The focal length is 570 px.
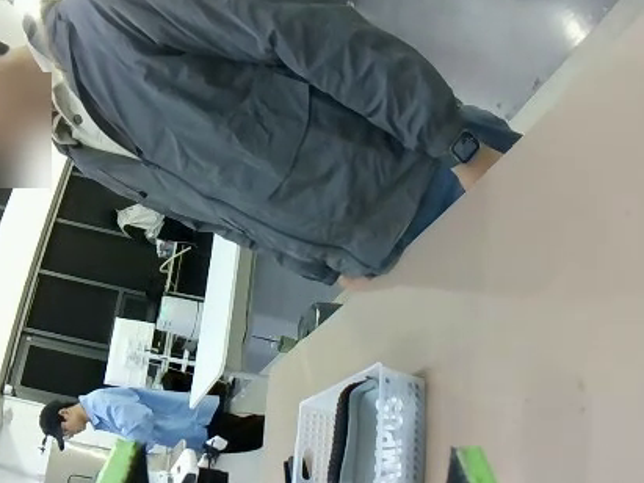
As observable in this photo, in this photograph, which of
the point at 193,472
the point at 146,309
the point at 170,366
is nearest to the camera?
the point at 193,472

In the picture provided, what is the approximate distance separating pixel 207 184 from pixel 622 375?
1.974 feet

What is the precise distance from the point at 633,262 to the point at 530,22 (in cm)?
184.9

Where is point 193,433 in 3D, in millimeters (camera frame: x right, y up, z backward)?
(-540, -818, -2282)

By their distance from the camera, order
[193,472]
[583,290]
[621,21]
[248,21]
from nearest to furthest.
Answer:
1. [583,290]
2. [248,21]
3. [193,472]
4. [621,21]

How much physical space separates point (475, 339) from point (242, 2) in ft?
1.63

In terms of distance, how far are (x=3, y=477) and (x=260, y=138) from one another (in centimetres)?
556.2

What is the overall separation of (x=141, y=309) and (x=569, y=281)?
5.91 meters

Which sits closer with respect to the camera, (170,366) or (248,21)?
(248,21)

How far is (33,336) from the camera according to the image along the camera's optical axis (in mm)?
5378

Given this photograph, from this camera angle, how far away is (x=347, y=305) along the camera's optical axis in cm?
103.7

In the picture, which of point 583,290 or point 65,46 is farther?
point 65,46

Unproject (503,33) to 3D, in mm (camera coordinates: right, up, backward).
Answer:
(758, 855, -2162)

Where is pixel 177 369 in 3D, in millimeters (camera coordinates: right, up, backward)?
(-1326, -1179, -5041)

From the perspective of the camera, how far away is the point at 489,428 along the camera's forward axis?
58.1 centimetres

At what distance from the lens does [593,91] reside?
552mm

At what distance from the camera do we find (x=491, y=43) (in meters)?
2.25

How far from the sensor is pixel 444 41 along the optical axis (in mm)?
2635

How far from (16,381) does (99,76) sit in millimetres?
5543

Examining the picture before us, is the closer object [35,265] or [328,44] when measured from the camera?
[328,44]

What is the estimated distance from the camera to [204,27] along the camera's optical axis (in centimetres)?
67.7

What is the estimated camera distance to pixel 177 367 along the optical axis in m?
5.03

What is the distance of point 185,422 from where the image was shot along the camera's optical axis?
7.465 feet
